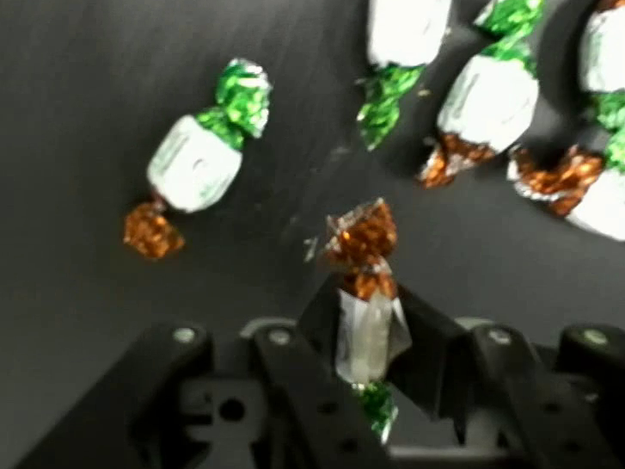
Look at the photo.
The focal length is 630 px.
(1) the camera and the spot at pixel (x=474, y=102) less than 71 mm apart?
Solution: No
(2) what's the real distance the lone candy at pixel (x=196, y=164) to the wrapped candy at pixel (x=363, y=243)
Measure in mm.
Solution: 48 mm
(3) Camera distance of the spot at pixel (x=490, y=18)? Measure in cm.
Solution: 17.4 cm
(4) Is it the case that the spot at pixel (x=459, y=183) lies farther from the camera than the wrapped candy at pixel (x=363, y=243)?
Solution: Yes
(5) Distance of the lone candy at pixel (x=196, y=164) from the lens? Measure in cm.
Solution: 16.6 cm
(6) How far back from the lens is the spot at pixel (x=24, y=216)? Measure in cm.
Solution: 17.5 cm
